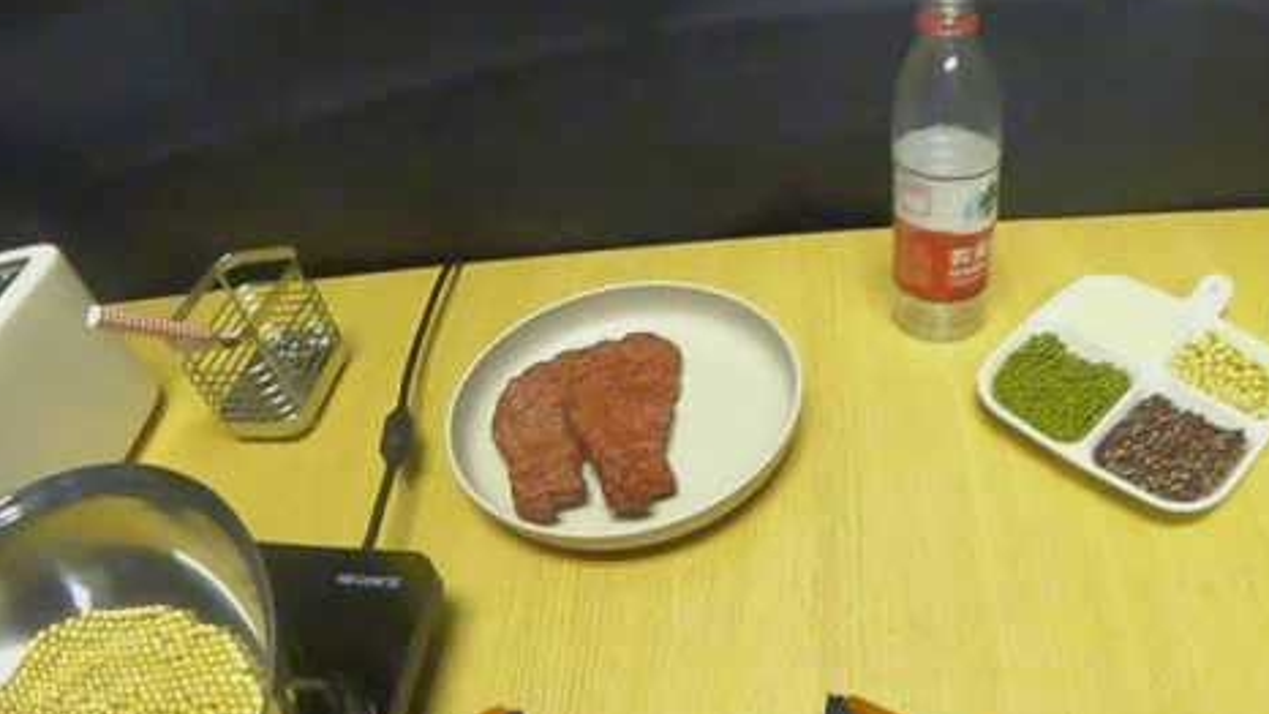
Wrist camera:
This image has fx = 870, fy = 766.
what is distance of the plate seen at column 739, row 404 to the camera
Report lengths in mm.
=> Looks like 501 millimeters.
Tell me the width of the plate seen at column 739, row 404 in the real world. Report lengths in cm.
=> About 20.9 centimeters, judging by the image.
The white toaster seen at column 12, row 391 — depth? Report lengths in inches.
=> Approximately 17.1 inches.
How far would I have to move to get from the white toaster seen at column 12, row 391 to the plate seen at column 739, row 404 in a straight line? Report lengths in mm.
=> Approximately 449 millimeters.
